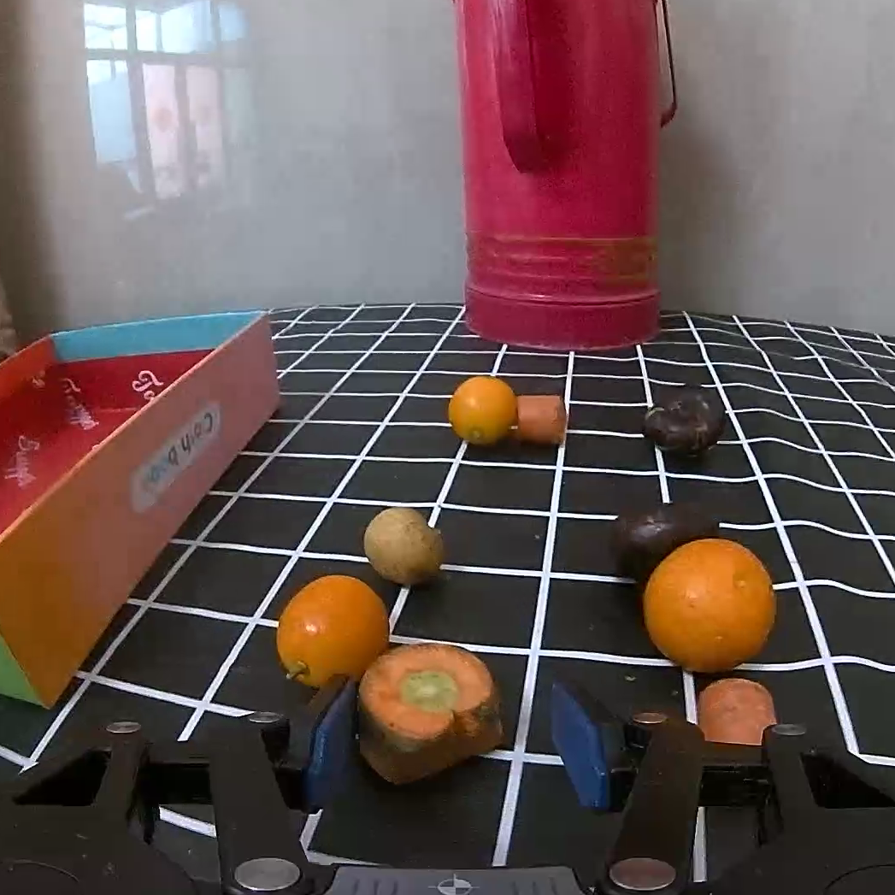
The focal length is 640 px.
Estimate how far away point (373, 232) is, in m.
0.539
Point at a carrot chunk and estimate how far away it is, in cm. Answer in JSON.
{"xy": [431, 711], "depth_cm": 14.5}
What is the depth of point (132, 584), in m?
0.221
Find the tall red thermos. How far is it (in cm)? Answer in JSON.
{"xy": [563, 143], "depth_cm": 34.4}
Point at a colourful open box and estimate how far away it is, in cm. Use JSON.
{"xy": [114, 493], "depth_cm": 20.6}
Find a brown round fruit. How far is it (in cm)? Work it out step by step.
Location: (403, 546)
Opposite edges: (373, 519), (434, 577)
Size in the image = sqrt((434 - 373)^2 + (577 - 519)^2) = 84 px
Real size: about 2.8 cm
Depth = focal length * real size / size in the image = 640 * 2.8 / 84 = 21.3 cm
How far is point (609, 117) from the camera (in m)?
0.337
